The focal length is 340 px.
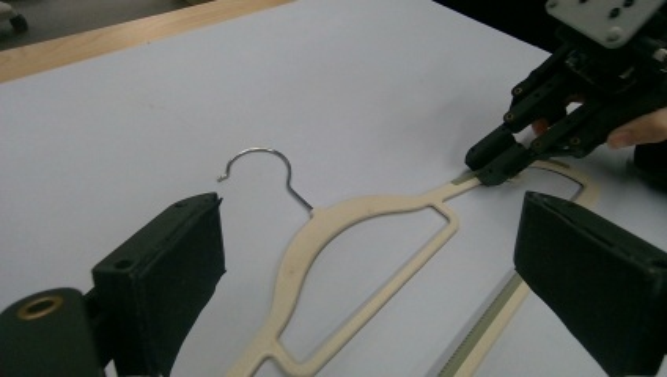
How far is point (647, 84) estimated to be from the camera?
0.207 m

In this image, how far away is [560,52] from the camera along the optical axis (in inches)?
9.72

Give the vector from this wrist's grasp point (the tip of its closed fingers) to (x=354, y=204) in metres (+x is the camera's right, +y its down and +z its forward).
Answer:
(0.005, 0.004, 0.131)

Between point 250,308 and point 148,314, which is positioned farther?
point 250,308

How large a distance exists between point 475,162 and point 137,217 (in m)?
0.248

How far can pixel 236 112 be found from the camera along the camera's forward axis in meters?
0.295

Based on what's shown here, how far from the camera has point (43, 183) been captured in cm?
22.5

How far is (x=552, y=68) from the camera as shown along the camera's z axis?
0.825 feet

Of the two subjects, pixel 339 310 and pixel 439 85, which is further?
pixel 439 85

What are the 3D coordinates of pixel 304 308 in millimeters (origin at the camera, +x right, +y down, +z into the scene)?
(-17, 68, 192)

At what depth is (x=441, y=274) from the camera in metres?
0.216

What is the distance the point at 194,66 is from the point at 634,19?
33.5 centimetres

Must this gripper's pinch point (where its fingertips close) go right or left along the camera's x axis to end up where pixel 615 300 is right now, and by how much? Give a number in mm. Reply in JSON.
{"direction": "right", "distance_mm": 45}

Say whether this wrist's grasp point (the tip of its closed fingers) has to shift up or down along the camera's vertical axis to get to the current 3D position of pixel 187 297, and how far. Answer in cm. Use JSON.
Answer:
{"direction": "down", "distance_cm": 1.7}

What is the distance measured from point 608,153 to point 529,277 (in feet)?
1.026

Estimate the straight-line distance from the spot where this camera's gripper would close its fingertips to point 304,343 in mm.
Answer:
103

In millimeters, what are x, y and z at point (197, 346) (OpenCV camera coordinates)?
(-69, 80, 171)

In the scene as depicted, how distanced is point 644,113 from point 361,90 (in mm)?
216

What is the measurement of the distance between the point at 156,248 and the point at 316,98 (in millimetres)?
274

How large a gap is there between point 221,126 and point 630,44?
0.913 ft

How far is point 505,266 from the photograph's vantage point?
0.225 m

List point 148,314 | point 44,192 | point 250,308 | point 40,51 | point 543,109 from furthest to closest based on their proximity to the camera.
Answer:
point 40,51 → point 543,109 → point 44,192 → point 250,308 → point 148,314

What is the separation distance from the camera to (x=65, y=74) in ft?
0.988

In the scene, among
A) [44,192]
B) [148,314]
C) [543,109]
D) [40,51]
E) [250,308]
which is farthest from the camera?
[40,51]

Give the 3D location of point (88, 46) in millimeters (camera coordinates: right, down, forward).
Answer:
(-266, -154, 367)

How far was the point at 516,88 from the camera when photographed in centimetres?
26.7

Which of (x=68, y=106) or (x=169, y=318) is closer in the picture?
(x=169, y=318)
